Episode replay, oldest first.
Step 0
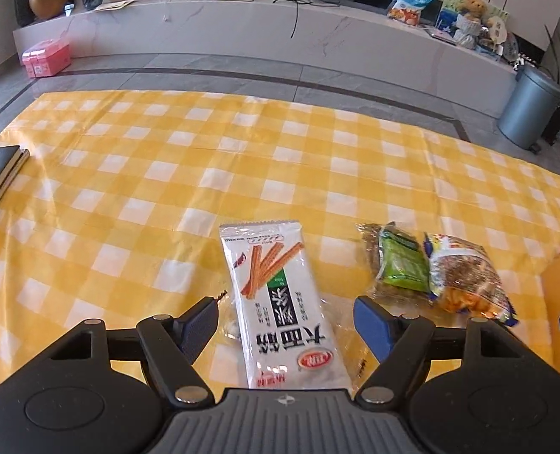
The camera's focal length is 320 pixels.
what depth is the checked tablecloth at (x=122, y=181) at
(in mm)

293

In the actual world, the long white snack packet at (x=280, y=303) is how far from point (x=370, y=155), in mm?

225

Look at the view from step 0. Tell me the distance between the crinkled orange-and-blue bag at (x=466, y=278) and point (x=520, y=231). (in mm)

183

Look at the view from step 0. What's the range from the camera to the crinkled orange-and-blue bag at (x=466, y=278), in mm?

202

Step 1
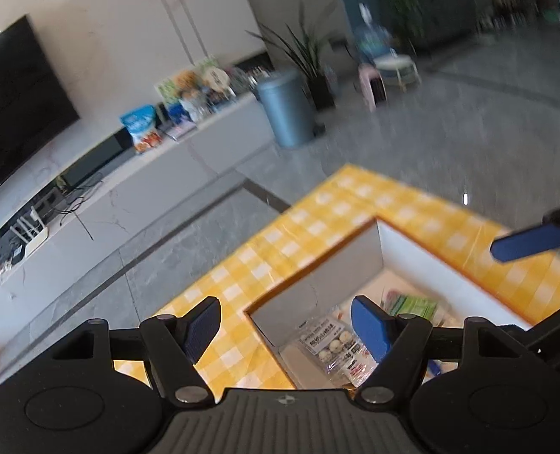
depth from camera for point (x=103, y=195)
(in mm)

1397

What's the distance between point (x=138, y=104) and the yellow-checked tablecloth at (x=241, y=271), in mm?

1430

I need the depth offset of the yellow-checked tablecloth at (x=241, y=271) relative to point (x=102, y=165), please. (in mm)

-1019

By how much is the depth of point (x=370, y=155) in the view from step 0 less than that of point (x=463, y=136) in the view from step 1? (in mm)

915

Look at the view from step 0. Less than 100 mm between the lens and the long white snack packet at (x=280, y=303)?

nope

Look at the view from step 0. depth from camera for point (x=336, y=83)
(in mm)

1312

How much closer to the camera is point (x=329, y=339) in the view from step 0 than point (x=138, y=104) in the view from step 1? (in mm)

1342

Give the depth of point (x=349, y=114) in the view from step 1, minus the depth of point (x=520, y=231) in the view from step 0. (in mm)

1453

